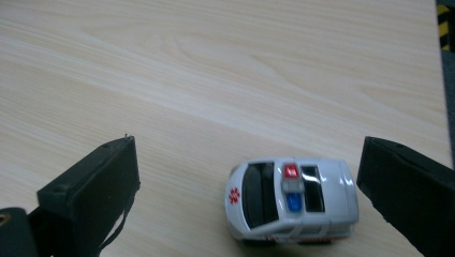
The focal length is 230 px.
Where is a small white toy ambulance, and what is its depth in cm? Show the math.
Position in the image: (291, 205)
Edges: (224, 200), (356, 200)
Span in pixels = 356 - 224 = 132 px
True span: about 5.9 cm
Distance from the camera = focal length * true span / span in pixels = 230 * 5.9 / 132 = 10.3 cm
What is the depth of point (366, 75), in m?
0.181
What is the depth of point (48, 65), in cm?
19.2
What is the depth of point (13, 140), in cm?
15.8
